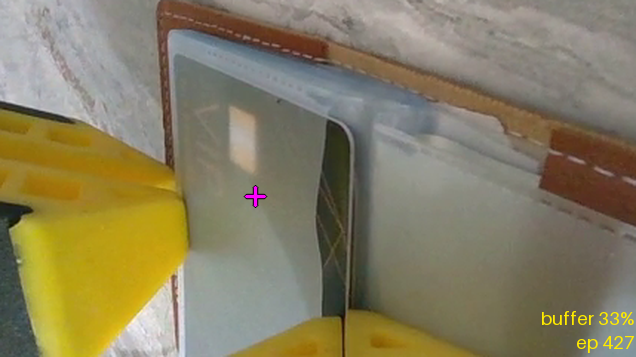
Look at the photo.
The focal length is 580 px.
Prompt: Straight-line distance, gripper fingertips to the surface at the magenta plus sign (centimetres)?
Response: ~3.0 cm

